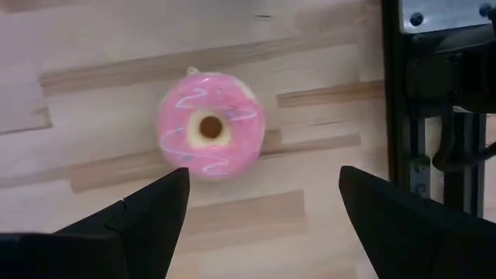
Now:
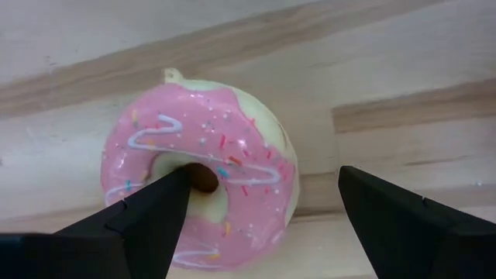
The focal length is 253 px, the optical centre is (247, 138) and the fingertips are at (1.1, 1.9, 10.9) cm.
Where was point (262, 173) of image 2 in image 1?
[247, 112]
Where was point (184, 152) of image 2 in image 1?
[207, 106]
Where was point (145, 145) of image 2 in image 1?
[186, 105]
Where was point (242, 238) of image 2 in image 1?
[240, 150]
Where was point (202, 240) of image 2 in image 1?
[219, 156]
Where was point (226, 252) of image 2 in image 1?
[232, 160]
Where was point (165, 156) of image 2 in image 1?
[196, 111]
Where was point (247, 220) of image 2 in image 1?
[242, 139]
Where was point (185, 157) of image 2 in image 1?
[207, 111]
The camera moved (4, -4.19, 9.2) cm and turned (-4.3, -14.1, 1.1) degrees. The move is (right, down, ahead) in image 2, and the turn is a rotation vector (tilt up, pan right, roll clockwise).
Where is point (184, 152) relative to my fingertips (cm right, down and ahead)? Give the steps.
Match in image 1: (207, 106)
Lens distortion: small
Without the rotation = (207, 106) rotated by (4.3, 14.1, -1.1) degrees = (269, 87)
Disparity in x = 269 - 184 = 85 px
Pixels from centre = 269 - 247 = 22 px
Depth = (focal length * move right - pixels from centre * move ahead) / disparity = (253 * 4 - 22 * 9.2) / 85 = (1012 - 202.4) / 85 = 809.6 / 85 = 9.5 cm
Right of the camera = (x - centre x) * depth / focal length = (184 - 247) * 9.5 / 253 = -2.4 cm
Down from the camera = (y - centre y) * depth / focal length = (152 - 138) * 9.5 / 253 = 0.5 cm
From the fingertips = (right, down, depth) - fingertips = (-2.4, 0.5, 9.5) - (1.1, 1.9, 10.9) = (-3.5, -1.4, -1.4) cm
Between the fingers? maybe
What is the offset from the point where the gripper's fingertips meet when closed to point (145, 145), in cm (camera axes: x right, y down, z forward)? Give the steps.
Match in image 1: (186, 105)
Lens distortion: small
Without the rotation = (186, 105) rotated by (4.3, 14.1, -1.1) degrees = (248, 87)
Disparity in x = 248 - 145 = 103 px
Pixels from centre = 248 - 247 = 1 px
Depth = (focal length * move right - pixels from centre * move ahead) / disparity = (253 * 4 - 1 * 9.2) / 103 = (1012 - 9.2) / 103 = 1002.8 / 103 = 9.7 cm
Right of the camera = (x - centre x) * depth / focal length = (145 - 247) * 9.7 / 253 = -3.9 cm
Down from the camera = (y - centre y) * depth / focal length = (145 - 138) * 9.7 / 253 = 0.3 cm
From the fingertips = (right, down, depth) - fingertips = (-3.9, 0.3, 9.7) - (1.1, 1.9, 10.9) = (-5.0, -1.6, -1.2) cm
Between the fingers? no
